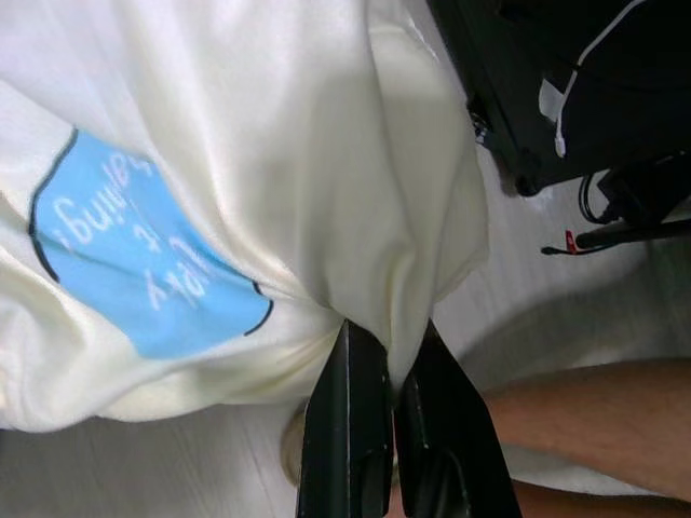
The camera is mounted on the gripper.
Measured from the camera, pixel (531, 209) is 80.0 cm away.
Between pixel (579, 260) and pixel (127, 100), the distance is 87.7 cm.
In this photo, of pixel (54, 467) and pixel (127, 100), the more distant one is pixel (54, 467).
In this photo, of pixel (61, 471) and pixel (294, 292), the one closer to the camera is pixel (294, 292).
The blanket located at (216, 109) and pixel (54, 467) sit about 63.5 cm from each other.
